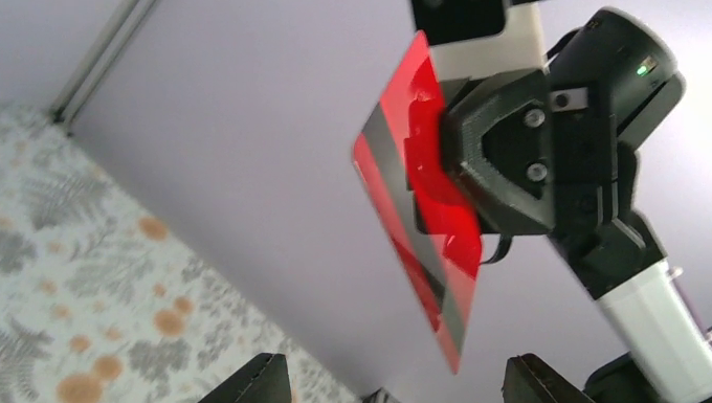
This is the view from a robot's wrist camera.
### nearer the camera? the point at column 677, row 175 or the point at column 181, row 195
the point at column 677, row 175

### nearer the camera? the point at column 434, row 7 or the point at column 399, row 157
the point at column 399, row 157

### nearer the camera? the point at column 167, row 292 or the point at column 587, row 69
the point at column 587, row 69

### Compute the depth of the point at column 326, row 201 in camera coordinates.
75.1cm

